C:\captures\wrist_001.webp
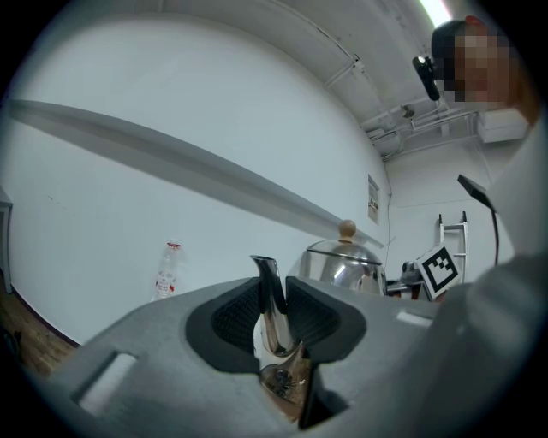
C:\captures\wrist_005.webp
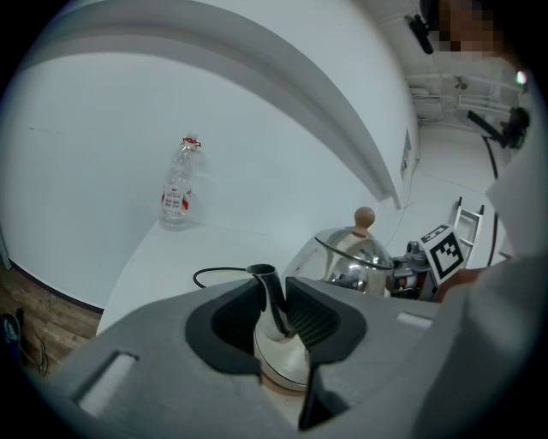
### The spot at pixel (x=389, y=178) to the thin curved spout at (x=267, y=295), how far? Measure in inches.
Approximately 44.0 inches.

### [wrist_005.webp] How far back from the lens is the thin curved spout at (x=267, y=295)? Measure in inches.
Approximately 3.6 inches.

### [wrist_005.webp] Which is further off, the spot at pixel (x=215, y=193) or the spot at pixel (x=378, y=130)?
The spot at pixel (x=378, y=130).

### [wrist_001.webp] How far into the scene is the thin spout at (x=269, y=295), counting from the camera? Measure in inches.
Approximately 4.0 inches.

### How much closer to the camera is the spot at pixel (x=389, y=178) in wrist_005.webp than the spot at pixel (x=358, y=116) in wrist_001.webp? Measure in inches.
15.2 inches.

